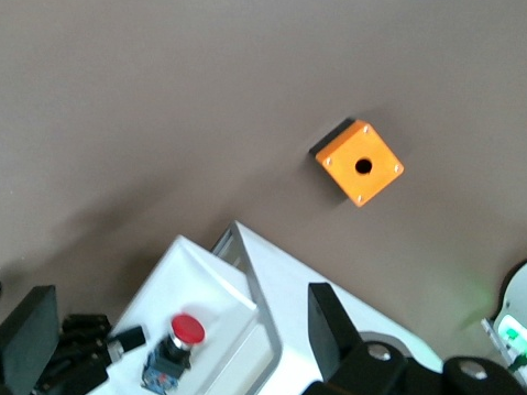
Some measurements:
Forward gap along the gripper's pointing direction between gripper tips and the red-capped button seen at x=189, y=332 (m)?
0.256
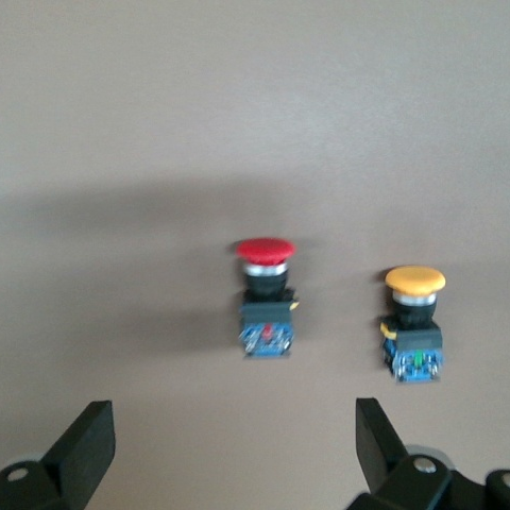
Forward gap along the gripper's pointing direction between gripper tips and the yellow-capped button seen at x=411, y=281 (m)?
0.112
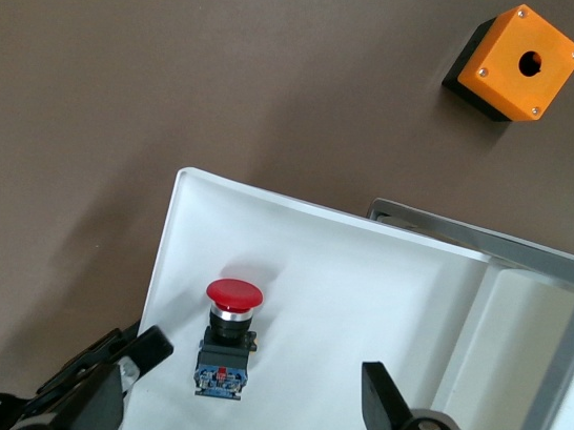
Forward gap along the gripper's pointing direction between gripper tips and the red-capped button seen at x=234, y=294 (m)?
0.105
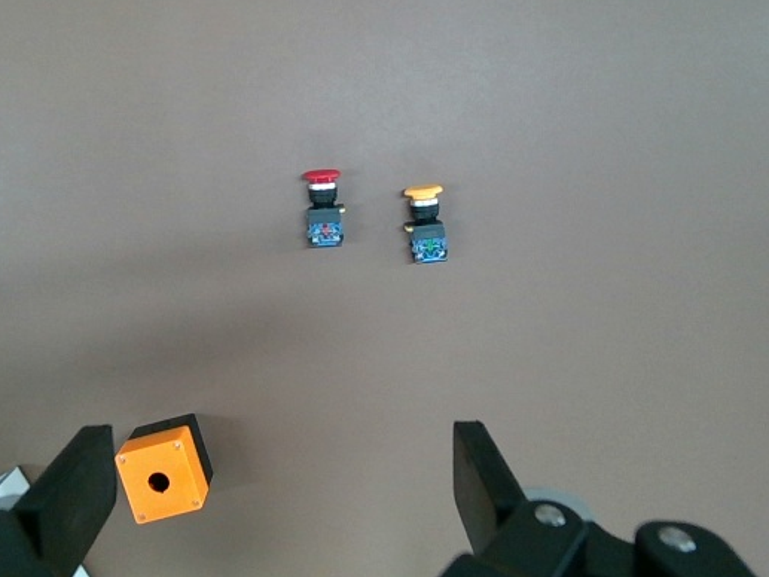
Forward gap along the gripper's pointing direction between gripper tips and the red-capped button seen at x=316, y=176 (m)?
0.426
